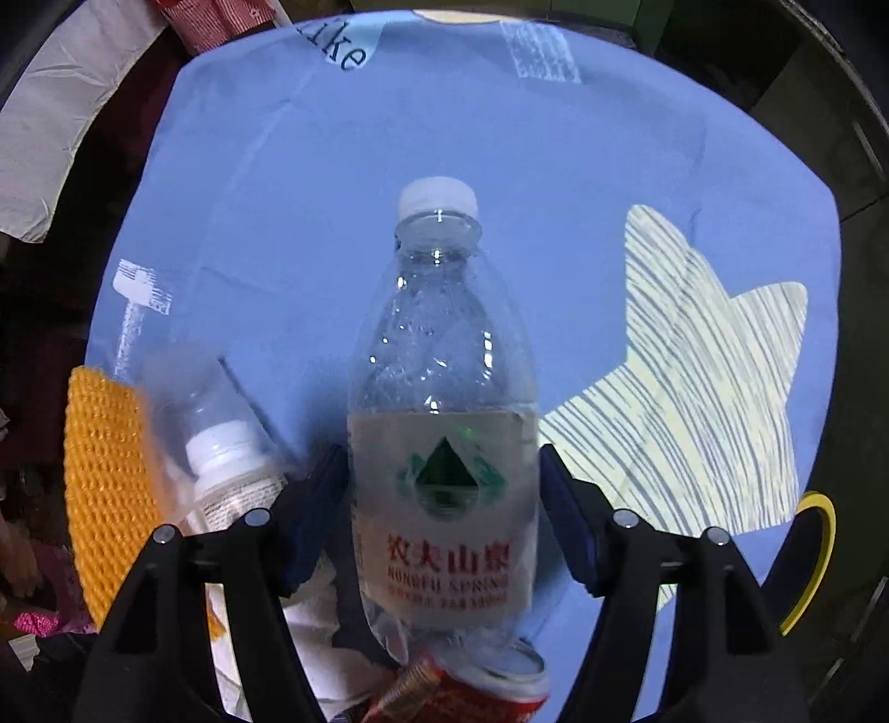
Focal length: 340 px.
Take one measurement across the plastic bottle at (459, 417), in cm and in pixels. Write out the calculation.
Actual span ≈ 5.7 cm
Endpoints: (348, 422), (536, 415)
Span in pixels = √((536 − 348)² + (422 − 415)²) = 188 px
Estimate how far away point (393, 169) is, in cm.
15.8
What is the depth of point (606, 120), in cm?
13.9
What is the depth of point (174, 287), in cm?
17.7
